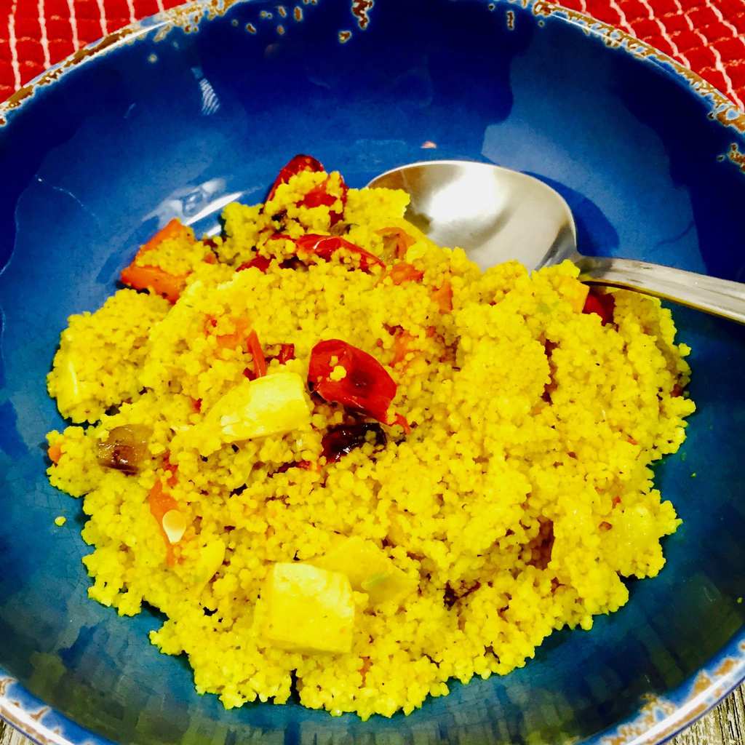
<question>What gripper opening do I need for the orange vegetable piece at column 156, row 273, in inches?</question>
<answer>I'd put it at 0.9 inches.</answer>
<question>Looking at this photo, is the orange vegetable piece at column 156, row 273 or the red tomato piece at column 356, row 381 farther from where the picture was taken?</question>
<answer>The orange vegetable piece.</answer>
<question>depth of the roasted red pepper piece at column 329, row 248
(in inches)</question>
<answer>Looks like 12.1 inches.</answer>
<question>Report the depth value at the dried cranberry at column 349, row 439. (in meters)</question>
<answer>Maybe 0.281 meters.</answer>
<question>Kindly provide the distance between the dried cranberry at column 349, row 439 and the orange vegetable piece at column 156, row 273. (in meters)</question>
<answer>Approximately 0.086 meters.</answer>
